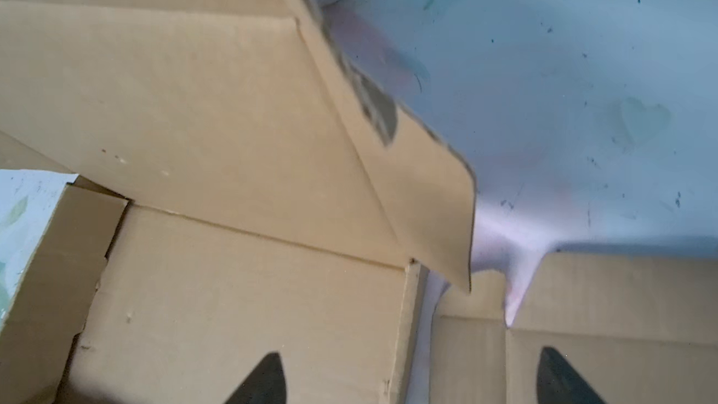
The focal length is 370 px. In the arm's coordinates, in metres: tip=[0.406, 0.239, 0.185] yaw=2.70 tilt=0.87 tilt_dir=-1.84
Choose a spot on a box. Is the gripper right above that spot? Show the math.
Box: pixel (98, 34)
Going straight down, the gripper lands at: (451, 339)
Offset right in the picture ≈ -0.079 m
Offset up in the picture ≈ 0.081 m
Picture right, in the arm's axes = (cos(yaw), sin(yaw)) = (cos(2.70), sin(2.70)) = (-0.904, 0.427)
Picture up, in the arm's axes = (-sin(yaw), cos(yaw)) = (-0.427, -0.904)
Move = offset right × picture right + offset up × picture up = -0.079 × (-0.904, 0.427) + 0.081 × (-0.427, -0.904) = (0.037, -0.107) m
Goal = tip + move = (0.406, 0.239) + (0.037, -0.107) = (0.443, 0.132) m
Length of the move = √(0.037² + (-0.107)²) = 0.113 m
Lined up (within 0.02 m)? 0.113 ≥ 0.02, so no
